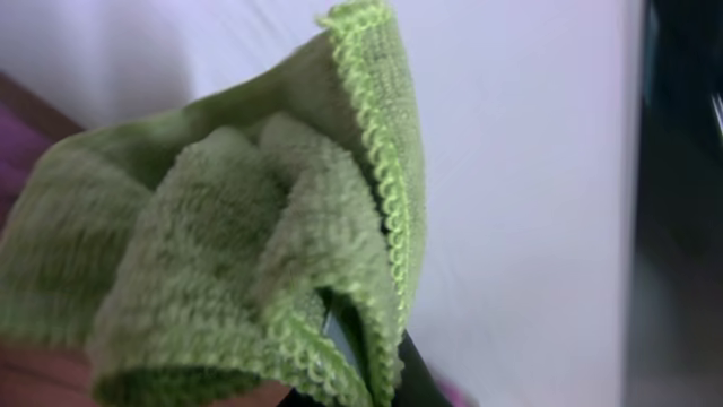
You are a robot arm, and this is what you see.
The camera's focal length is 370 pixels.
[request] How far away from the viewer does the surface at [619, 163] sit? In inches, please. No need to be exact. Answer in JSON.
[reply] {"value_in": 13}
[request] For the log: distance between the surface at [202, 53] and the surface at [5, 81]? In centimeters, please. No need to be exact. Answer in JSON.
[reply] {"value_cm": 11}
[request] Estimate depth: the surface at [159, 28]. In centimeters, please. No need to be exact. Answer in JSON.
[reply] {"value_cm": 23}
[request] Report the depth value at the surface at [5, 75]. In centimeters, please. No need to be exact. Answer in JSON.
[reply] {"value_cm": 23}
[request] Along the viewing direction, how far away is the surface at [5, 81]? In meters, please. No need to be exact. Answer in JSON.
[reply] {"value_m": 0.22}
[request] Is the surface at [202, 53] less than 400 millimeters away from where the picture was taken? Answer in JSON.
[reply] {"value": true}
